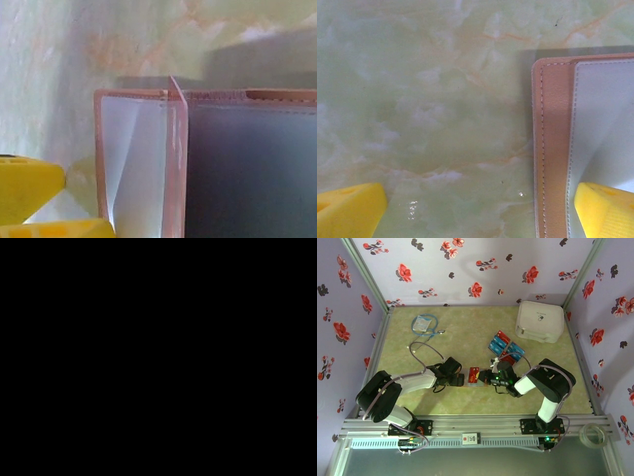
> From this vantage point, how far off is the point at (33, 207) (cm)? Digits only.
25.6
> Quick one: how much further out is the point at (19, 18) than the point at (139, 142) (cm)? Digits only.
27.0
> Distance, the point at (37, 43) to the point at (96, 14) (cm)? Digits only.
14.0
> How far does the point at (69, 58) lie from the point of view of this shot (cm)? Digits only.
26.7
